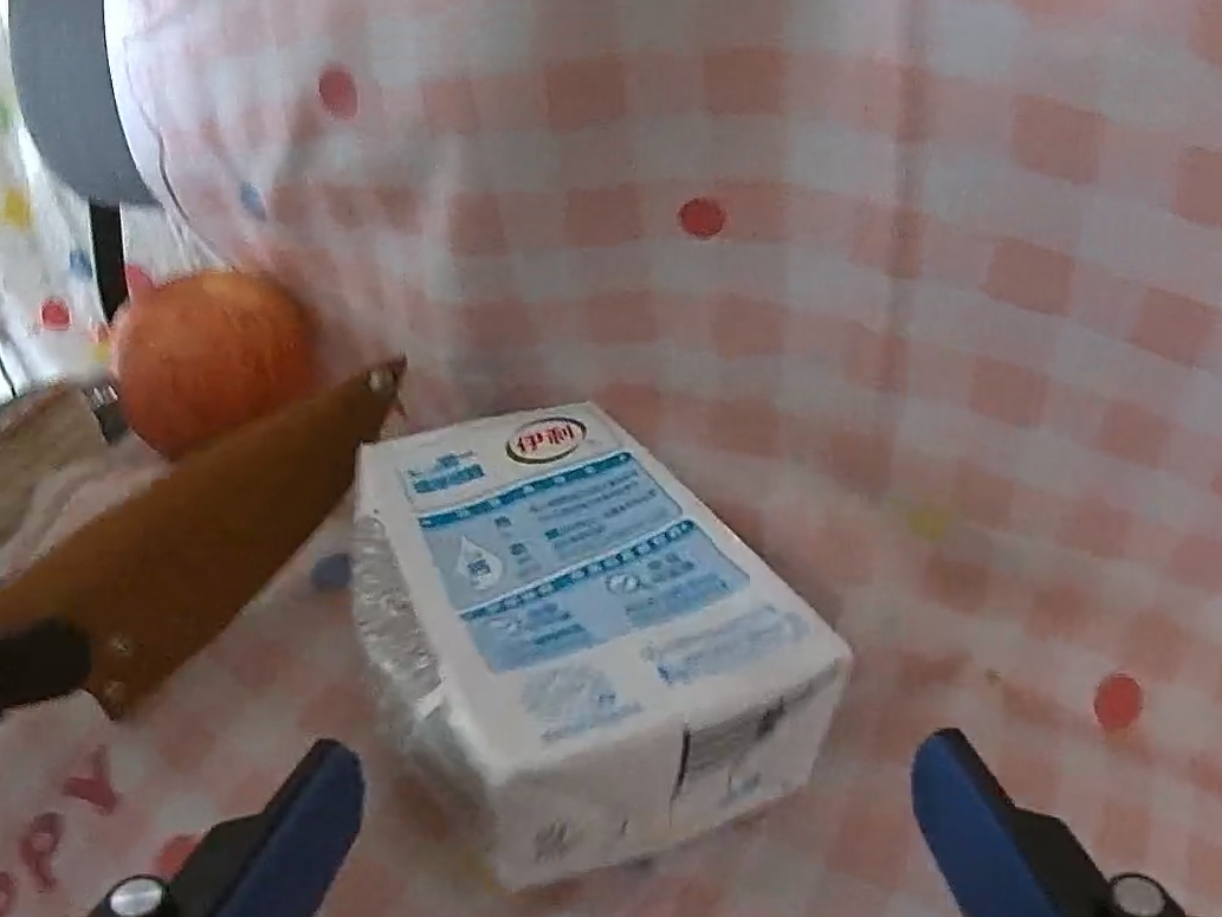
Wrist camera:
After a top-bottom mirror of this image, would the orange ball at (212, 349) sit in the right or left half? Left
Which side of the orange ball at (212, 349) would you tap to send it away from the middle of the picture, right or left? Right
